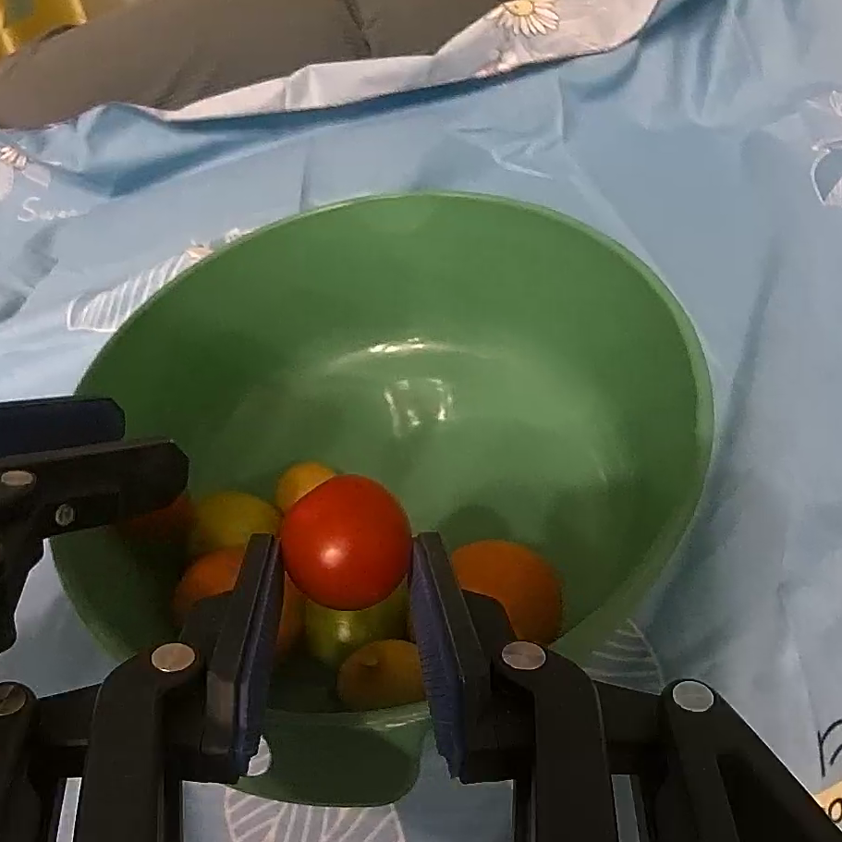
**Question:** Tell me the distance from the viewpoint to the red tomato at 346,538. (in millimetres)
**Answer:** Roughly 110 millimetres

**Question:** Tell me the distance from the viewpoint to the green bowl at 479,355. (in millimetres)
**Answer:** Roughly 244 millimetres

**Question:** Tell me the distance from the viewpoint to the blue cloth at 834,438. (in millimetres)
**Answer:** Roughly 187 millimetres

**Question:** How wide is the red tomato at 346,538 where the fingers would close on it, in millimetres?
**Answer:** Roughly 27 millimetres

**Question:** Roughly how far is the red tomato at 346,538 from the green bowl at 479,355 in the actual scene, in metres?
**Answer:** Roughly 0.154 metres

